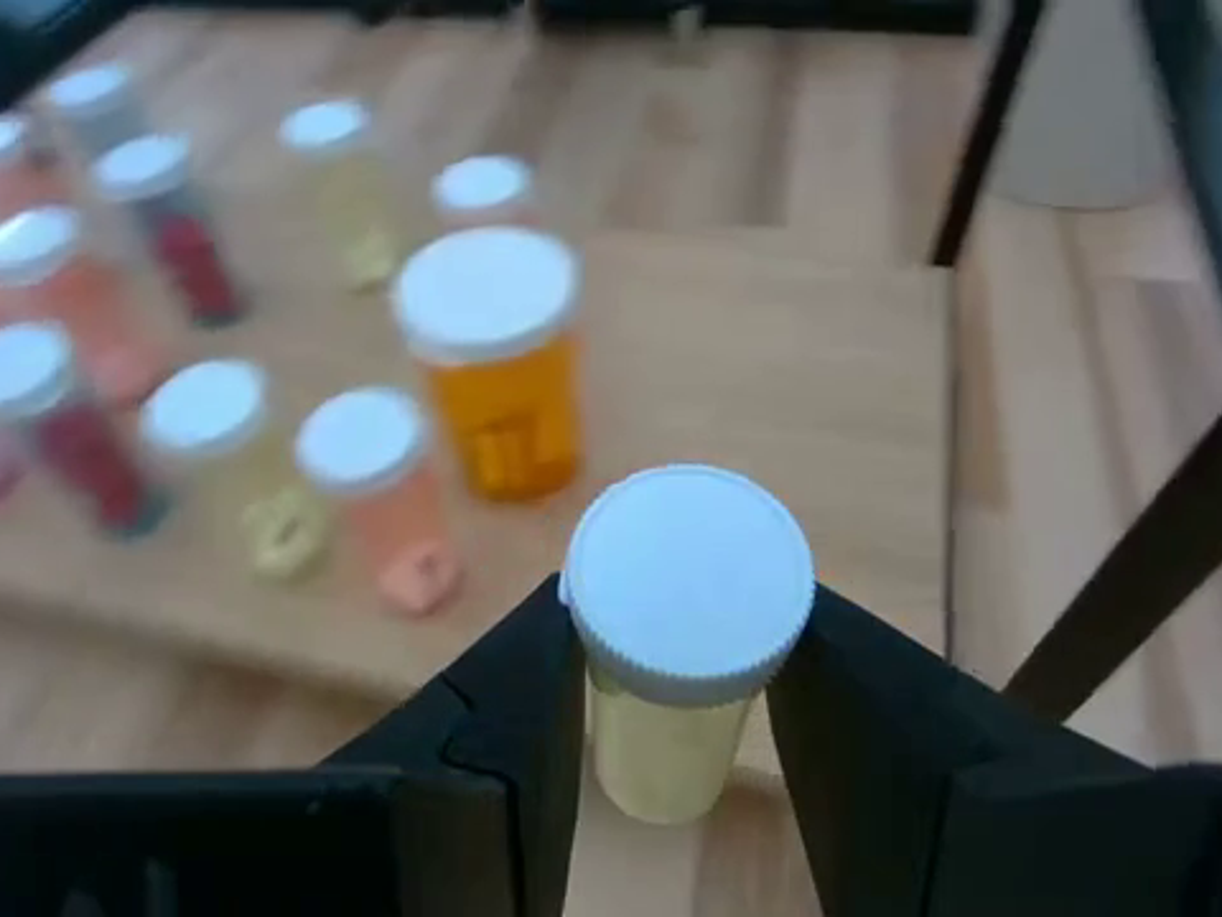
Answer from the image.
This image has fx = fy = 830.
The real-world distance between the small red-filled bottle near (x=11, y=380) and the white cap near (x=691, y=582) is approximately 19cm.
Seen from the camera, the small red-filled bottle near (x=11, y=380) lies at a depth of 20cm.
